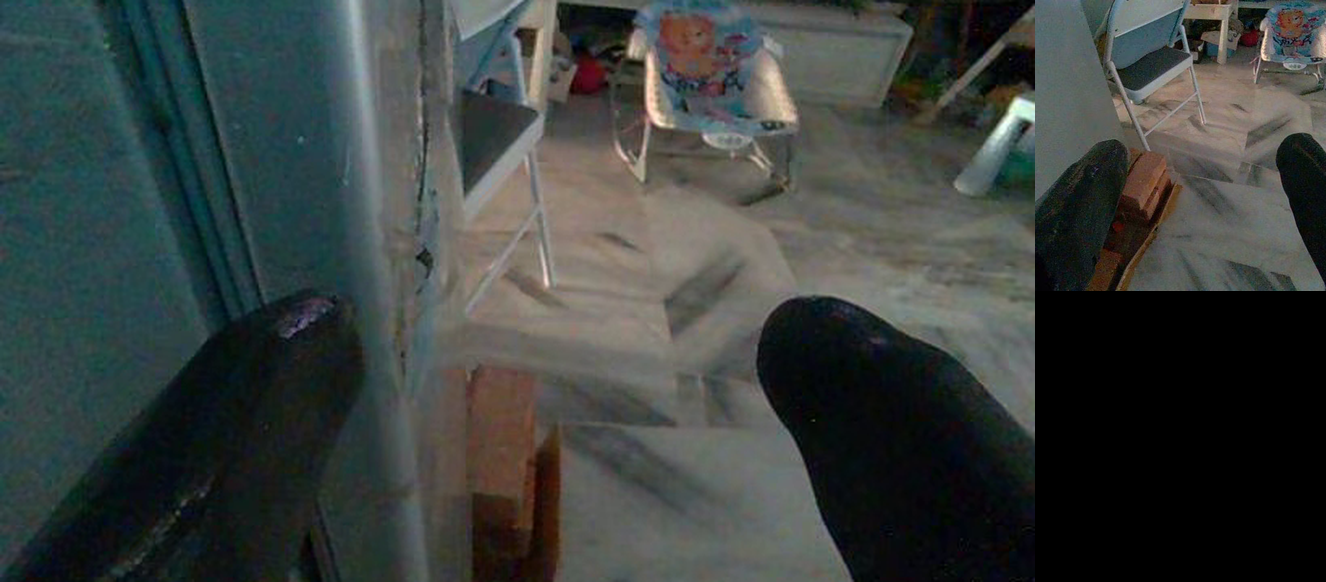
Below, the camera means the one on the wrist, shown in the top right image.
I want the one farther from the camera, the point at <1304, 59> or the folding chair at pixel <1149, 67>.
1) the folding chair at pixel <1149, 67>
2) the point at <1304, 59>

2

I'd like the distance from the camera to the point at <1040, 130>.
1) 947 millimeters
2) 449 millimeters
3) 652 millimeters

2

whats closer to the camera the point at <1322, 107> or the point at <1215, 179>
1) the point at <1322, 107>
2) the point at <1215, 179>

2

Which is closer to where the photo was taken from, the point at <1261, 176> or the point at <1280, 155>?
1) the point at <1261, 176>
2) the point at <1280, 155>

2

I need to know: is the point at <1202, 185> over 700 millimeters from the camera?
1) No
2) Yes

2

How far is the folding chair at pixel <1149, 67> away from the point at <1304, 59>?
1) 525 millimeters
2) 1575 millimeters
3) 909 millimeters
4) 2728 millimeters

3

